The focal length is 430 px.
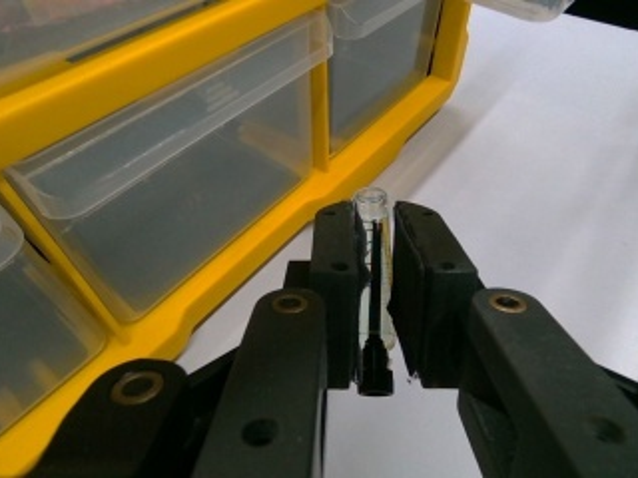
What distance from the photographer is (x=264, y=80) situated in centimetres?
14.5

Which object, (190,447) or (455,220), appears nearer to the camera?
(190,447)

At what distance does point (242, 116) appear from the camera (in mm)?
162

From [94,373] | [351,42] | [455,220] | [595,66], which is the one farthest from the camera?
[595,66]

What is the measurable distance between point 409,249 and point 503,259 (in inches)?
5.83

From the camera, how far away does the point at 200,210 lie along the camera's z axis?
16.8 cm

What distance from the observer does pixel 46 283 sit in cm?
12.9

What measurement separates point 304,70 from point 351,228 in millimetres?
85

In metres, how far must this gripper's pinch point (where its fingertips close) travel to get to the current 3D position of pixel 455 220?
0.13

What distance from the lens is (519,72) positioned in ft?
1.09

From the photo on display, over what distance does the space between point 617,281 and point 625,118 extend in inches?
6.12

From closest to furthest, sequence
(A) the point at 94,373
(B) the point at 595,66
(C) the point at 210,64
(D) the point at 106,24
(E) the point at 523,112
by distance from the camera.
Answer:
(D) the point at 106,24, (C) the point at 210,64, (A) the point at 94,373, (E) the point at 523,112, (B) the point at 595,66

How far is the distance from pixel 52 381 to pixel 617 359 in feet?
0.72

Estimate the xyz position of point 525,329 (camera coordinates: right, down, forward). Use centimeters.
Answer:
(3.3, 1.4, 6.6)

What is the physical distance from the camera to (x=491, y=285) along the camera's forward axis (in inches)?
8.05

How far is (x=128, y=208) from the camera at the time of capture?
140 millimetres

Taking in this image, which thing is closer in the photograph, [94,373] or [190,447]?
[190,447]

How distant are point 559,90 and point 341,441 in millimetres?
299

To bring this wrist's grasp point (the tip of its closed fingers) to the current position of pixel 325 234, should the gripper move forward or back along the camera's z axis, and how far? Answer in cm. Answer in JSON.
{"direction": "back", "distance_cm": 2.0}

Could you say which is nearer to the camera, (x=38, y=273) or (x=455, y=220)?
(x=38, y=273)

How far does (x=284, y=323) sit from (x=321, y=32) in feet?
0.42

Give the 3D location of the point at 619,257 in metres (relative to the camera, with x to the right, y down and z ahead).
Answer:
(0.155, 0.010, 0.213)

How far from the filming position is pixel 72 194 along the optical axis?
11.0 cm

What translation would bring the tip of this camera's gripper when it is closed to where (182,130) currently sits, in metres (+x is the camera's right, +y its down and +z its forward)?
(-0.056, -0.039, 0.015)

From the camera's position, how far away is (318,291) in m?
0.08

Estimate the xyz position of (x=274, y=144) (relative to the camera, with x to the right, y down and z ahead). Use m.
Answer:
(-0.019, -0.040, 0.186)

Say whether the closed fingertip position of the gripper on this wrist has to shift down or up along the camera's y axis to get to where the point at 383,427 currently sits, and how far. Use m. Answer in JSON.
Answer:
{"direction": "down", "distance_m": 0.065}
